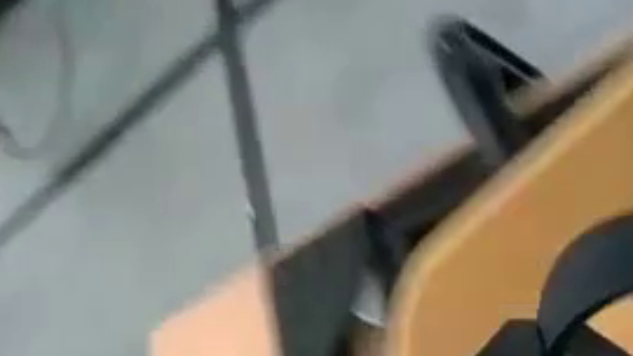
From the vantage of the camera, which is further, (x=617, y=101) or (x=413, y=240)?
(x=413, y=240)

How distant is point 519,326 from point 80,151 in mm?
2333

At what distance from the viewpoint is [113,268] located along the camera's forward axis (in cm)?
206.4

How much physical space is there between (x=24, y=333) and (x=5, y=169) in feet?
1.952

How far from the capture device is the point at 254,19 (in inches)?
74.99

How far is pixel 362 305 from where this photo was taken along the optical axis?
28.9 centimetres

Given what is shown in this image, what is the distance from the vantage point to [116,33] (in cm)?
235.7

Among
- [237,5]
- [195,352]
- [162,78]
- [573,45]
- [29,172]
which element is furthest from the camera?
[29,172]

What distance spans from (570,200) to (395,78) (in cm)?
134.3

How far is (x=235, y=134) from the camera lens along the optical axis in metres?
1.841

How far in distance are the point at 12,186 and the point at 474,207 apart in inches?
101.32

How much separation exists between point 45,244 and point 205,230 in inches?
28.44

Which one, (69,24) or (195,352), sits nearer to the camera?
(195,352)

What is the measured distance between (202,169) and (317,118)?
1.234 ft

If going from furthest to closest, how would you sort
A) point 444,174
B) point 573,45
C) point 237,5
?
point 237,5, point 573,45, point 444,174

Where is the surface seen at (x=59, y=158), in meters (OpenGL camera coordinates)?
(-0.728, 0.052, -2.411)

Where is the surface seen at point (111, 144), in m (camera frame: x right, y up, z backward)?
(-0.540, 0.087, -2.226)

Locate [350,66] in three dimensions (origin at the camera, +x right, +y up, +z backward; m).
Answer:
(0.078, 0.231, -1.625)

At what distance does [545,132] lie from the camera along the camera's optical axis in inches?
9.99

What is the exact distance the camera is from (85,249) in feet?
7.186

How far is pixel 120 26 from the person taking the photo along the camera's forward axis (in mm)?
2357

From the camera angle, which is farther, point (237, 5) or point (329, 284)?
point (237, 5)

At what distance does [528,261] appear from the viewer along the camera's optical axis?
20.8 centimetres
